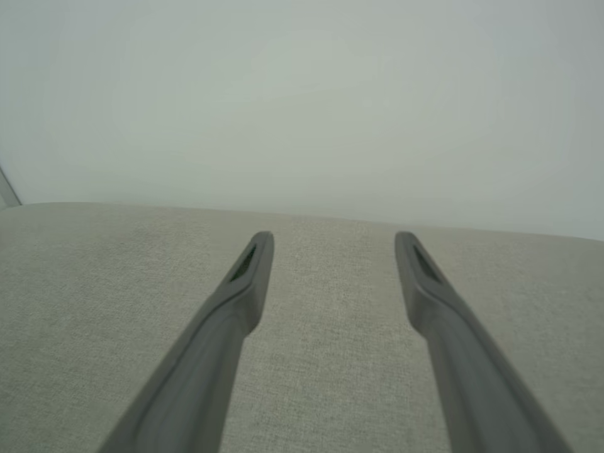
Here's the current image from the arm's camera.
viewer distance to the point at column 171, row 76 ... 59.5 cm.
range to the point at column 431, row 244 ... 38.5 cm.
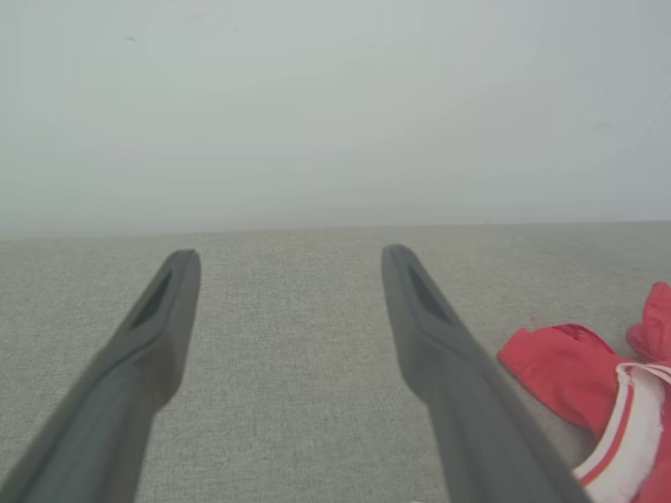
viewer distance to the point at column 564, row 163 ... 69.8 cm.
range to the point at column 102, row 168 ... 55.8 cm.
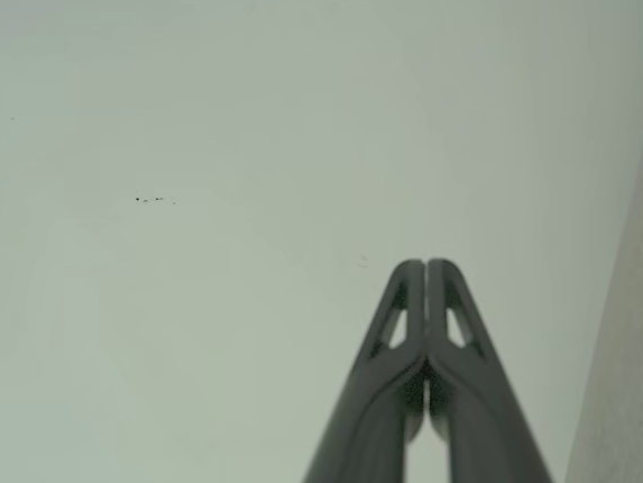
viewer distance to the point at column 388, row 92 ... 56.4 cm.
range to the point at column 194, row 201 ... 66.5 cm.
